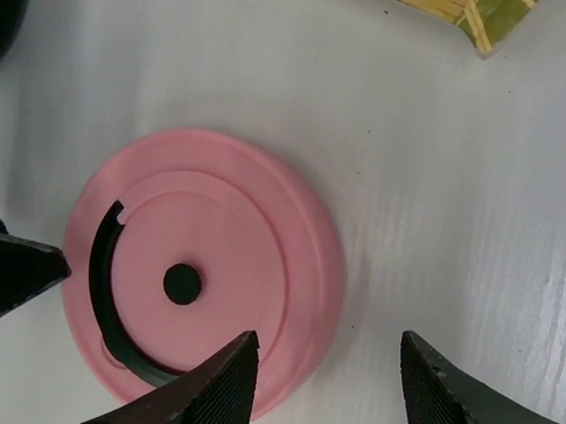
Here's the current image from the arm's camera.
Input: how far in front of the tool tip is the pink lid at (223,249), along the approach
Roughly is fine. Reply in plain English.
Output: Only counting the approach direction, the pink lid at (223,249) is forward of the fingertip plane by 4 centimetres.
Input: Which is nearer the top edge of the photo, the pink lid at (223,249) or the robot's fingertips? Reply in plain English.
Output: The pink lid at (223,249) is closer to the top edge than the robot's fingertips.
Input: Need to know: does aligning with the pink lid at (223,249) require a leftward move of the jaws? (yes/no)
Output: yes
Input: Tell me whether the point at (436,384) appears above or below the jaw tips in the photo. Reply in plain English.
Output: The point at (436,384) appears below the jaw tips in the photo.
